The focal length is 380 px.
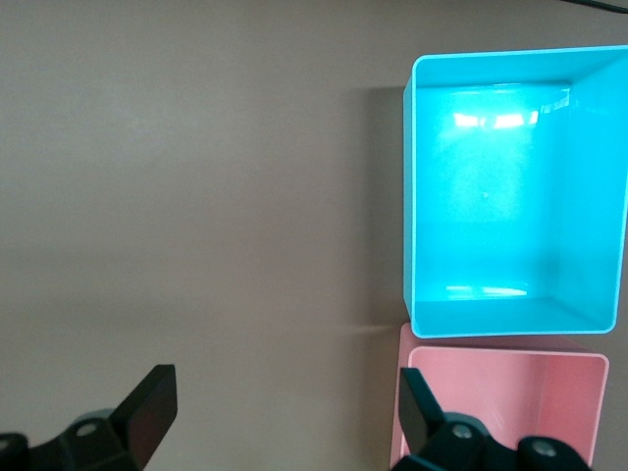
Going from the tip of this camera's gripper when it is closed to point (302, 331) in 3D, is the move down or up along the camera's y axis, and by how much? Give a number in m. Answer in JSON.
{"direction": "down", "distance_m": 0.079}

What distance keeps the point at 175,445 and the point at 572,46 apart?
81.0 cm

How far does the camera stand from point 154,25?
0.495m

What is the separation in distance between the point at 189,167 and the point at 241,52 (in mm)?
168

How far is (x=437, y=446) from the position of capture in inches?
3.90

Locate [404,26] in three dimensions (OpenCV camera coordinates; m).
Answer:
(0.114, -0.273, 0.487)

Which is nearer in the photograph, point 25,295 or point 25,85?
point 25,85

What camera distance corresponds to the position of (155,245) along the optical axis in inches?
21.45

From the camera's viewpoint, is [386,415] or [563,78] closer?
[563,78]

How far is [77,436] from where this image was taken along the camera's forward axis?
4.02 inches

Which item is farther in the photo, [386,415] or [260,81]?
[386,415]

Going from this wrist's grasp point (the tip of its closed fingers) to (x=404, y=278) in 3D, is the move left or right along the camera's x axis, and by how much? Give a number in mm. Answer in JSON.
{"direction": "right", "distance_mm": 132}

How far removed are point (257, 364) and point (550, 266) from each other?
0.449 metres

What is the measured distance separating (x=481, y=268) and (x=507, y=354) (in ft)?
0.457

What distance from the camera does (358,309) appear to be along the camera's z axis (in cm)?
55.2

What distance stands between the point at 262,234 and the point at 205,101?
7.67 inches

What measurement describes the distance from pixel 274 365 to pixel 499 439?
0.366 metres

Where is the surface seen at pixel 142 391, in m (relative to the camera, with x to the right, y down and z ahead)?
(-0.058, 0.052, 0.127)

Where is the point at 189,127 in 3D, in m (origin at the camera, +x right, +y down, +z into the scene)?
(-0.173, -0.150, 0.516)

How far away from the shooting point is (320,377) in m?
0.571

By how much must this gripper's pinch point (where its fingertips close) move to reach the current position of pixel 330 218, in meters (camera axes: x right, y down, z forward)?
(0.030, -0.086, 0.368)

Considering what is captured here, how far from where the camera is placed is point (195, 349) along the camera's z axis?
569mm

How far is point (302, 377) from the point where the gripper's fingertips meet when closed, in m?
0.435

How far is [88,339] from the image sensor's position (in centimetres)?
57.2

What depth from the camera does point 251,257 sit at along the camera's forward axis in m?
0.544
